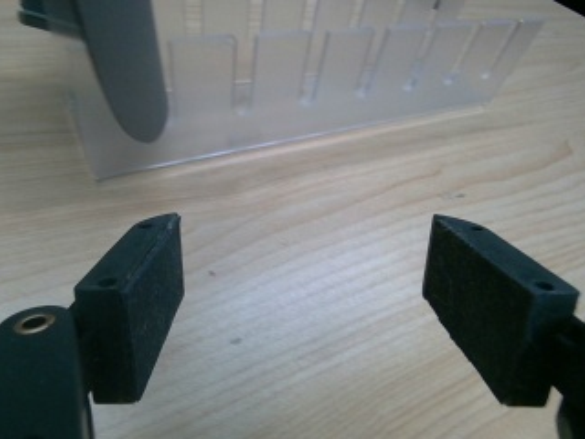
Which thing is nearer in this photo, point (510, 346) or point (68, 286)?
point (510, 346)

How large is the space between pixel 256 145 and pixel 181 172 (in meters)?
0.05

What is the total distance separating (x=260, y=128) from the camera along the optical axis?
0.21 m

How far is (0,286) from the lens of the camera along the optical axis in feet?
0.46

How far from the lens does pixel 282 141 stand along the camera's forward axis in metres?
0.23

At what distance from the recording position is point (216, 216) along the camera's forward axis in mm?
187

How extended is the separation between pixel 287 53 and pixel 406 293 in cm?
12.3

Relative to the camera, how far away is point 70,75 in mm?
141

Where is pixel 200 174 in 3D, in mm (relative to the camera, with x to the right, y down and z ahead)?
(-48, -23, 202)

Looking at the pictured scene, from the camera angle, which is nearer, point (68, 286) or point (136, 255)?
point (136, 255)

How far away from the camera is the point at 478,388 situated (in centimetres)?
16.3

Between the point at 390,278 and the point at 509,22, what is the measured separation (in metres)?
0.19

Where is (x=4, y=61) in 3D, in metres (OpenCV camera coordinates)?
(-0.172, -0.095, 0.225)

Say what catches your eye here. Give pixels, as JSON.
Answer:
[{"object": "plate", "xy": [117, 64]}]

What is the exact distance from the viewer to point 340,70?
0.21 m

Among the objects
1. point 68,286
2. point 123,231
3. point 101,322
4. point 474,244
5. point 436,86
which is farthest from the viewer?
point 436,86

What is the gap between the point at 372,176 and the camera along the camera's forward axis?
0.23 metres

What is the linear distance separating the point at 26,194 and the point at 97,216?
0.03m
